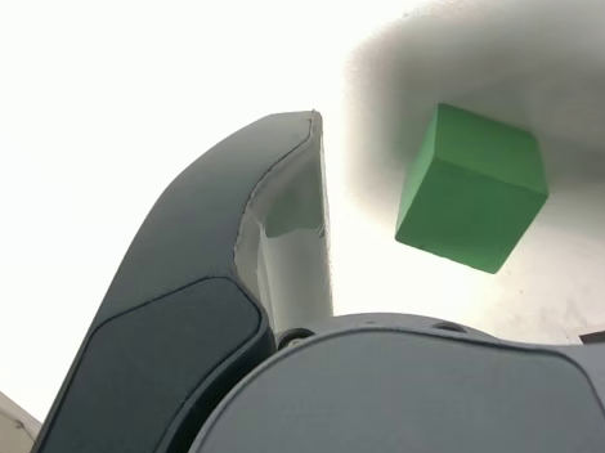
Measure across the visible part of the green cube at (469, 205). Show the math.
Physical size: about 5.5 cm
Endpoints: (451, 259), (499, 122)
Size in pixels = sqrt((499 - 451)^2 + (259 - 122)^2) = 145 px
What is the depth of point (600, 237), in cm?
21.2
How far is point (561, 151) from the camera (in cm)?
19.4
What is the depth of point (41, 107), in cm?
24.5
